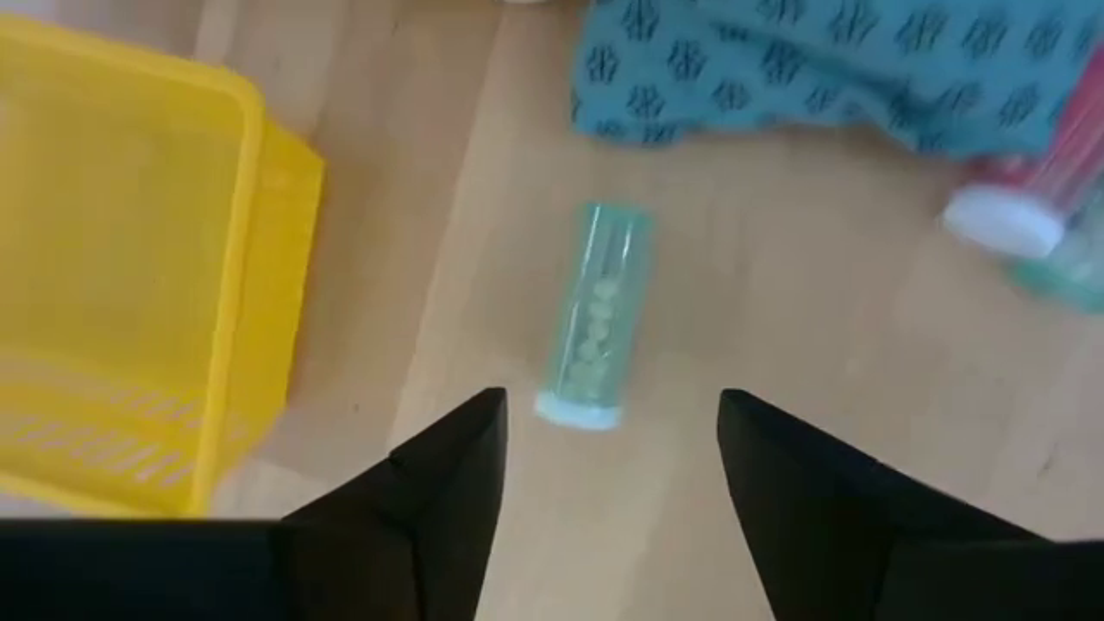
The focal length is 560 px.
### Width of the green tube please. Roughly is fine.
22 mm.

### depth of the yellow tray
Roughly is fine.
183 mm.

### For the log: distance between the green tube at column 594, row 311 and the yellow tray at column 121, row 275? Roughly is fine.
156 mm.

